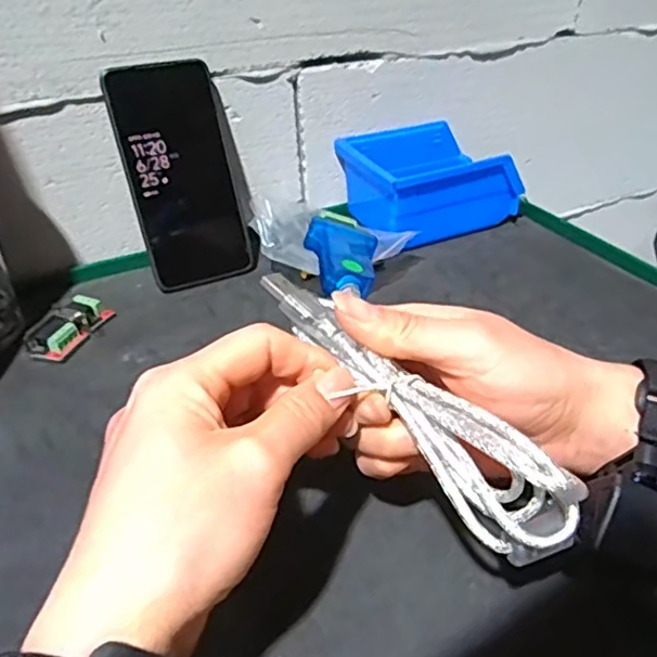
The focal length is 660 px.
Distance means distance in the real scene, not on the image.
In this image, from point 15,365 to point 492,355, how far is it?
0.336 meters

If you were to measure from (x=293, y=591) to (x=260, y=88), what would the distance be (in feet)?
1.293

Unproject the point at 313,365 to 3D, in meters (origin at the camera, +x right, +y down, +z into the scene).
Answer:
(-0.005, 0.014, 0.256)

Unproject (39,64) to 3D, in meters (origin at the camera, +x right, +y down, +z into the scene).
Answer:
(-0.193, -0.178, 0.464)

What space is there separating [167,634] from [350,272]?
0.545 ft

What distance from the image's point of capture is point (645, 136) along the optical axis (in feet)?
2.514

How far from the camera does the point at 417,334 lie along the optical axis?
0.261 m

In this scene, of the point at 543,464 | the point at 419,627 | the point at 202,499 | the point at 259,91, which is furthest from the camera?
the point at 259,91

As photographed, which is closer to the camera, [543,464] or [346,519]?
[543,464]

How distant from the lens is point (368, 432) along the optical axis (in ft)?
0.891

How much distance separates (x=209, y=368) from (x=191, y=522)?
0.190ft

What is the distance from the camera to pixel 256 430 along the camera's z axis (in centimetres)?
21.7

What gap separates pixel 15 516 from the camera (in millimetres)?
348

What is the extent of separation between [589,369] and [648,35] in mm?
600

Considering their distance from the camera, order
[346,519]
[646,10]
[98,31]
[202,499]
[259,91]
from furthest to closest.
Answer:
[646,10] > [259,91] > [98,31] > [346,519] > [202,499]

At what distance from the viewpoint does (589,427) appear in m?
0.276

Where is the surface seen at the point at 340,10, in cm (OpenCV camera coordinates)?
(1.1, -25.8, 53.4)

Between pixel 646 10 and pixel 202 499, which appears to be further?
pixel 646 10

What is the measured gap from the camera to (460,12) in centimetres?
58.2

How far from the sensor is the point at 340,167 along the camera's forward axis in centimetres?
59.9

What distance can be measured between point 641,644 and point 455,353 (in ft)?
0.474

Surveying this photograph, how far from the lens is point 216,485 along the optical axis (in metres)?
0.200

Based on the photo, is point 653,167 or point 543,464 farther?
point 653,167
